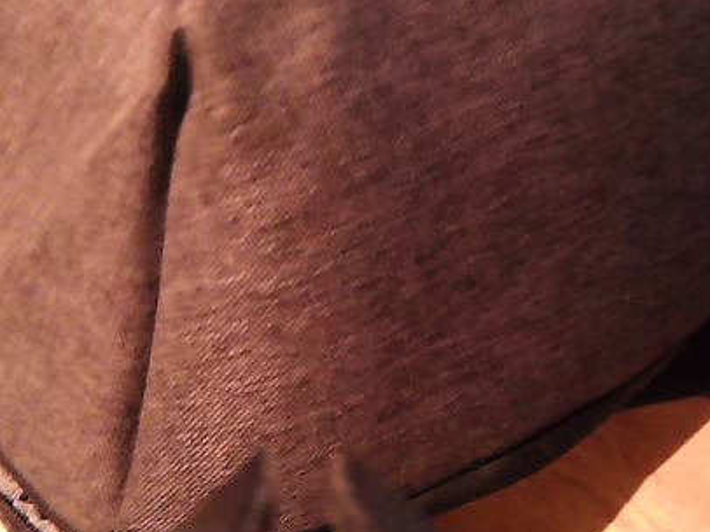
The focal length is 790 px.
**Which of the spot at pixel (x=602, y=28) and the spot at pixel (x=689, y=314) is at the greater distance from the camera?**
spot at pixel (x=689, y=314)

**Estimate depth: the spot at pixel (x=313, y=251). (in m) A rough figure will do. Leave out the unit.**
0.18

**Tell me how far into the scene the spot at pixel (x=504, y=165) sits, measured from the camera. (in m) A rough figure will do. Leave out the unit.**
0.20

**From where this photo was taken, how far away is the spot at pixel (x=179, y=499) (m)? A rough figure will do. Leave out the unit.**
0.19

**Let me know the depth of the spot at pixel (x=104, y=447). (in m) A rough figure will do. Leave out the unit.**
0.19

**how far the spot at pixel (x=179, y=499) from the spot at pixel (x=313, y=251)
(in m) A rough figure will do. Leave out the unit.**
0.07

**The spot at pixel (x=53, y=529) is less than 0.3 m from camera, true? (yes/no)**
yes

